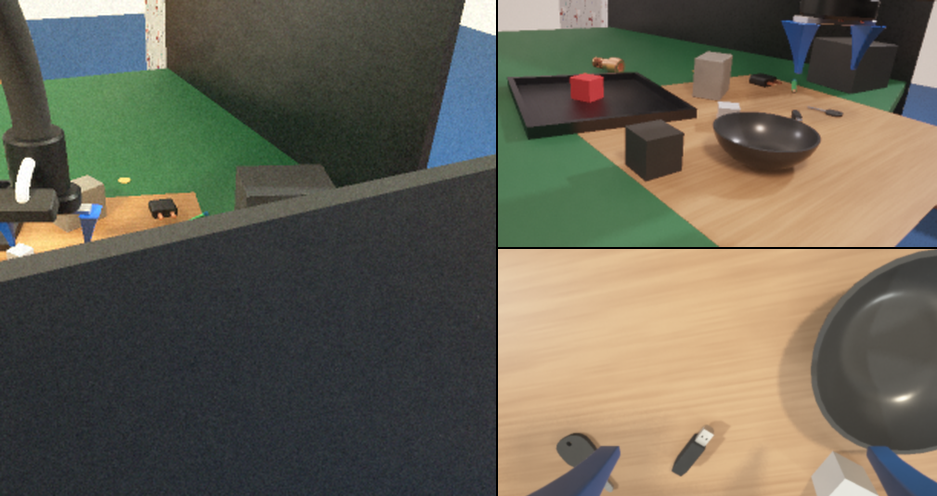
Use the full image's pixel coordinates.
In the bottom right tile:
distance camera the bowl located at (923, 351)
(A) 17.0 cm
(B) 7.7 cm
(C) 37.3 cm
A
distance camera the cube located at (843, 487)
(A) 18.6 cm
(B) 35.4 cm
A
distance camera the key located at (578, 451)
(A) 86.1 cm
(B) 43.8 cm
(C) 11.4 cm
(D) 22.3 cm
D
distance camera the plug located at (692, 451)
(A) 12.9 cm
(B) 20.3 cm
B
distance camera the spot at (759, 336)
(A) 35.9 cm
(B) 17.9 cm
B
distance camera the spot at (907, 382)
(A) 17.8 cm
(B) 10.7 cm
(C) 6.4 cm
A
